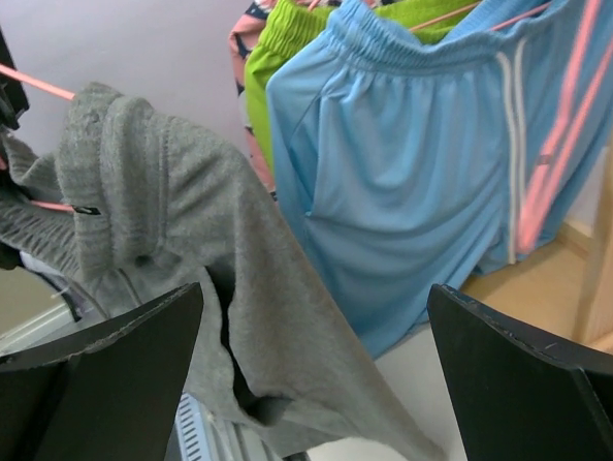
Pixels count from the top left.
Question: which one closer to camera, point [132, 420] or point [62, 439]?
[a] point [132, 420] [b] point [62, 439]
Answer: b

Question: which one closer to camera, point [180, 365] or point [432, 194]?
[a] point [180, 365] [b] point [432, 194]
Answer: a

Question: which one closer to camera, point [156, 62] or point [487, 71]?
[a] point [156, 62] [b] point [487, 71]
Answer: b

Question: i need the depth for point [551, 233]
[a] 37 cm [b] 58 cm [c] 23 cm [d] 93 cm
Answer: b

